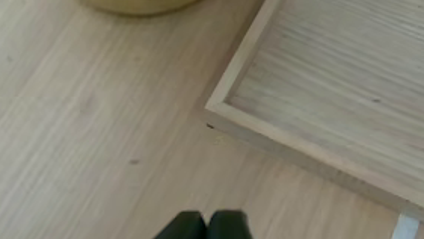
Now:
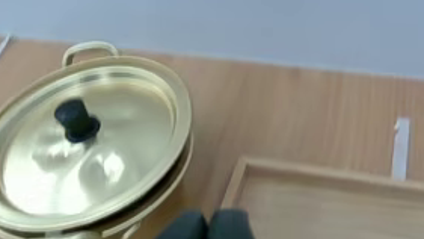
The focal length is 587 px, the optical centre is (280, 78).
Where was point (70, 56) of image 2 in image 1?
out of view
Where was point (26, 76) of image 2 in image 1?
out of view
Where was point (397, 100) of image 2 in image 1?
out of view
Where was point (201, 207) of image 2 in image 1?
out of view
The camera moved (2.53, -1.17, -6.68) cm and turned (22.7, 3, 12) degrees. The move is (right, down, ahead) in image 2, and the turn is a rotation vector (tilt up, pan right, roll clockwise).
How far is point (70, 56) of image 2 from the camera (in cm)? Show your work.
In image 1: out of view, so can't triangulate
Estimated depth ≈ 55.8 cm
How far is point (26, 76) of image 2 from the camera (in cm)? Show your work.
In image 1: out of view, so can't triangulate
Estimated depth ≈ 55.0 cm
